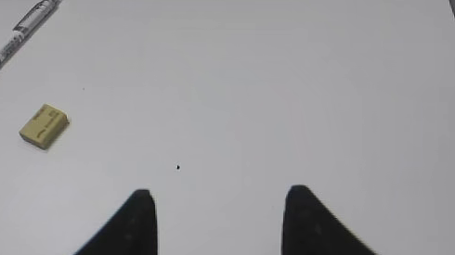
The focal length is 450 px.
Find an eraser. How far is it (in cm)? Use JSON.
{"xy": [44, 124], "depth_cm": 35.3}
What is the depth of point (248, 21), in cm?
44.5
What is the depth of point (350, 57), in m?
0.43
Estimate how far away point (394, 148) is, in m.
0.38
